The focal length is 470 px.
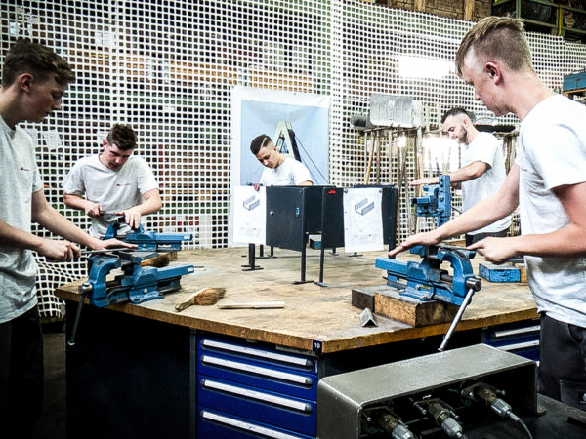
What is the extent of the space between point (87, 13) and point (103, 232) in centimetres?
240

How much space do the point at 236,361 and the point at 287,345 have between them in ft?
1.06

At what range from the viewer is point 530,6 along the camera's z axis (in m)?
7.36

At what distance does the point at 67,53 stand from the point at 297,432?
13.9 ft

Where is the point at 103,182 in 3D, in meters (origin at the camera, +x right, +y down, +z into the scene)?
(-1.38, -0.27, 3.56)

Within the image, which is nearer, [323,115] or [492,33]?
[492,33]

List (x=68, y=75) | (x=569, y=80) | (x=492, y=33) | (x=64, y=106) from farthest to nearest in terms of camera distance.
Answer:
(x=569, y=80) → (x=64, y=106) → (x=68, y=75) → (x=492, y=33)

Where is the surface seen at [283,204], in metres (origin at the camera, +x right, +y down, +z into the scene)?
(-0.05, -0.09, 2.94)

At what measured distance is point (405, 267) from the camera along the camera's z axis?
198 centimetres

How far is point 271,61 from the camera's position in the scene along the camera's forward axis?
5218 mm

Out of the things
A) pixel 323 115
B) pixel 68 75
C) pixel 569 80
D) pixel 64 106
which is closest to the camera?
pixel 68 75

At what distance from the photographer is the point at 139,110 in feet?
15.7

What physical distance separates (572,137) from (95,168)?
3.21 m

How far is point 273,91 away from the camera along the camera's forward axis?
521 cm

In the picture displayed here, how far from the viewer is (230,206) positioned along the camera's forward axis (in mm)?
5049

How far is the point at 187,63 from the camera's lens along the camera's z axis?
16.1 ft

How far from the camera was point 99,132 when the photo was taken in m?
4.71

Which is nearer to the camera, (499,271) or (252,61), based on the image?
(499,271)

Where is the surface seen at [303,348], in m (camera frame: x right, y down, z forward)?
(0.04, 0.48, 1.75)

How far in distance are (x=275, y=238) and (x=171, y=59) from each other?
2768 millimetres

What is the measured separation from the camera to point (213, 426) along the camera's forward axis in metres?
2.10

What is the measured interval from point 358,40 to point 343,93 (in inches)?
27.2

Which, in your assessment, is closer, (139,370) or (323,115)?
(139,370)
